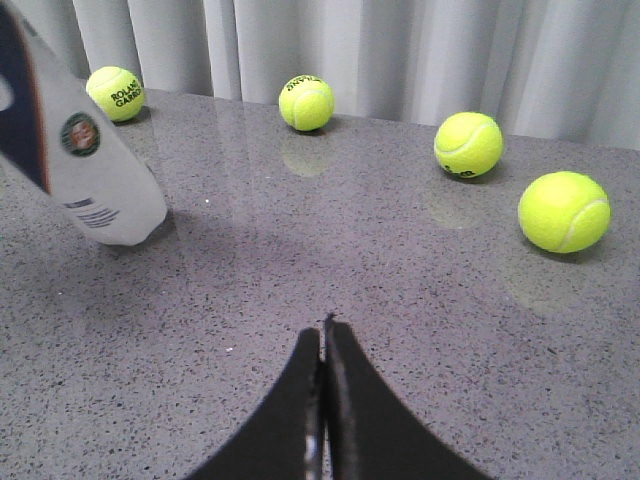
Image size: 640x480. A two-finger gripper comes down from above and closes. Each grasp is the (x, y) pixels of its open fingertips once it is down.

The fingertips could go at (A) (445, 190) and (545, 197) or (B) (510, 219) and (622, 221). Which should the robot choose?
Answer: B

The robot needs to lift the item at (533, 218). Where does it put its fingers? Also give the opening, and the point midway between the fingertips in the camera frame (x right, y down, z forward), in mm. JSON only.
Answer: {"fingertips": [[508, 208], [619, 221]], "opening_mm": 84, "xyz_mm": [202, -11, 407]}

